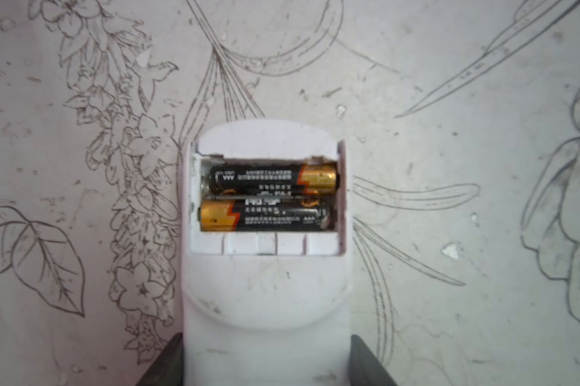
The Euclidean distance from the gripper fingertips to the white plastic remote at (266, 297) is 1.1 in.
